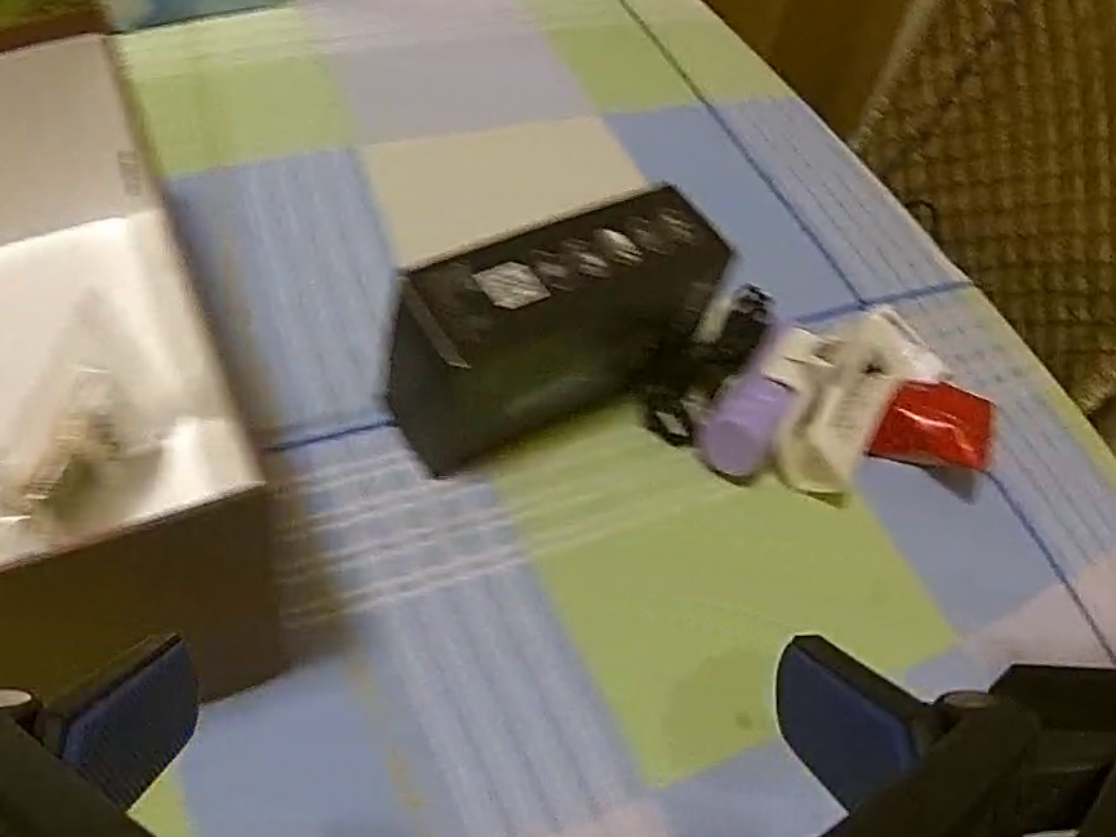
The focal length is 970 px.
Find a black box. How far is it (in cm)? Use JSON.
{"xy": [524, 330], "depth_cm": 32.2}
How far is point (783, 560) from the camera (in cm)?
36.9
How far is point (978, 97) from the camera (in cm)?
86.3
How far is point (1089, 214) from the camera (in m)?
0.78
